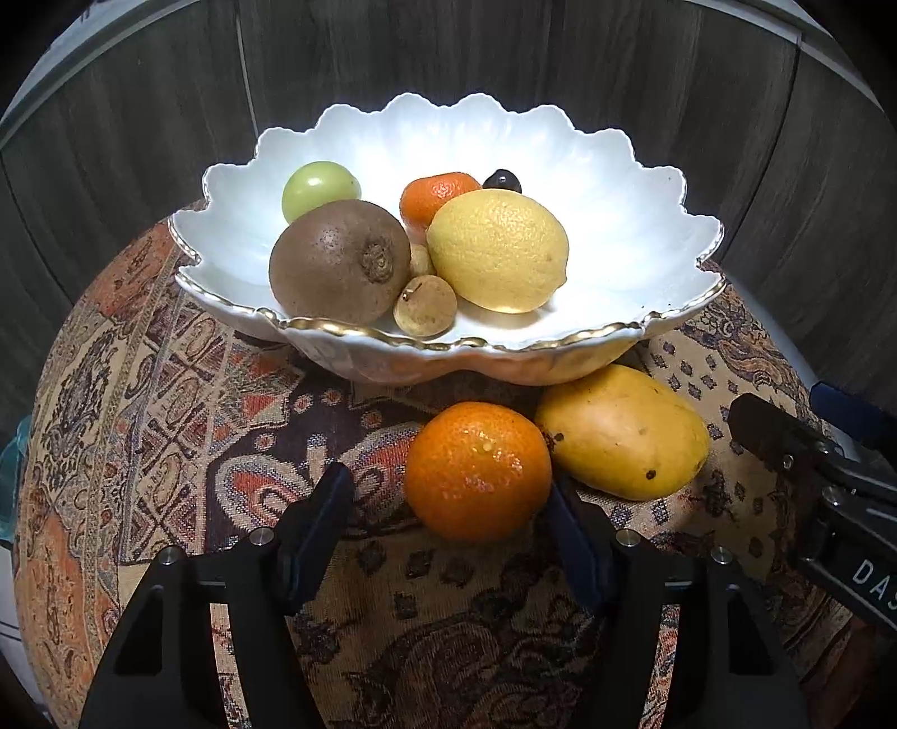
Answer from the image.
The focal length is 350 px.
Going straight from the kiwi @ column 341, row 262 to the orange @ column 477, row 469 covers 0.08 m.
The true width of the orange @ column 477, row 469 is 0.04 m.
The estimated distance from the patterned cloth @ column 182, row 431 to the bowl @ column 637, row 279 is 0.23 m.
